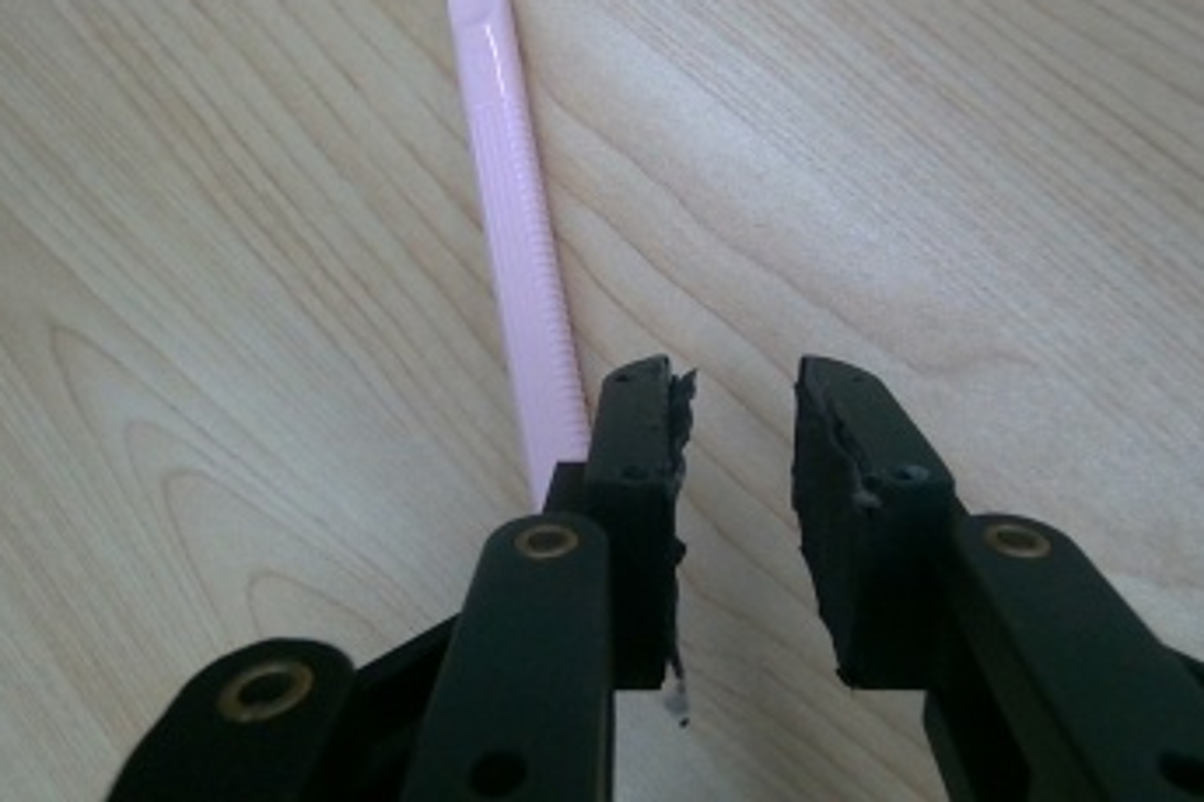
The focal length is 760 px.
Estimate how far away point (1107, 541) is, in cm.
12.2
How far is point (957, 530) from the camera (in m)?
0.073
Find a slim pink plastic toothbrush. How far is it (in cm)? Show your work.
Pixel: (512, 201)
Opposite edges: (489, 237), (548, 227)
Size in pixels = sqrt((548 - 489)^2 + (237 - 227)^2) = 60 px
True size: about 1.1 cm
Distance from the camera = focal length * true size / size in pixels = 760 * 1.1 / 60 = 13.9 cm
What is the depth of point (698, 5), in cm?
14.4
